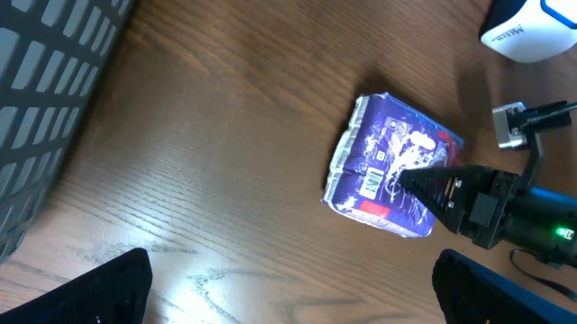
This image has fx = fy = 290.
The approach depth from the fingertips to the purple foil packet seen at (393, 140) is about two hundred five millimetres.
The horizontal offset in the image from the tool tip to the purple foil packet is one hundred five millimetres to the right.
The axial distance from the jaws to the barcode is one hundred eighty-eight millimetres.
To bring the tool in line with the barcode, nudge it right.
